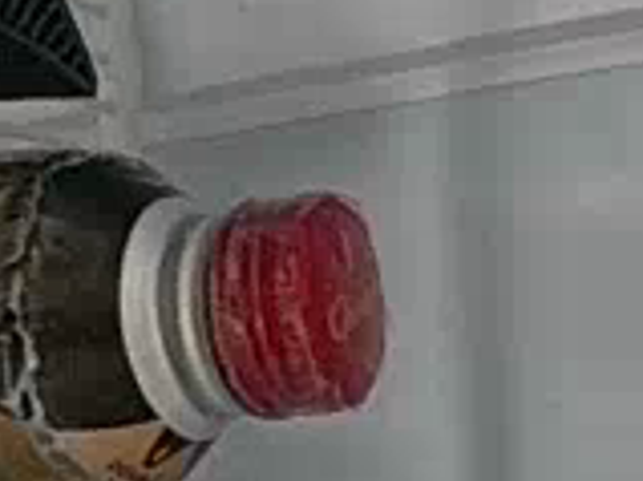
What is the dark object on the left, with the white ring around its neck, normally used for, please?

Holding liquid

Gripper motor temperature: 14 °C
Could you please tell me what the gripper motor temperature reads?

The gripper motor temperature reads 14 °C.

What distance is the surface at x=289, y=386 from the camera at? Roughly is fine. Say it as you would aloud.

One hundred thirty-eight millimetres

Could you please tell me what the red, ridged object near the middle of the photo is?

It is a screw cap on a bottle.

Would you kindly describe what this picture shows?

A dark bottle with a white neck ring and a red cap comes in from the left in front of pale grey surfaces, with part of a black ridged object in the top left corner.

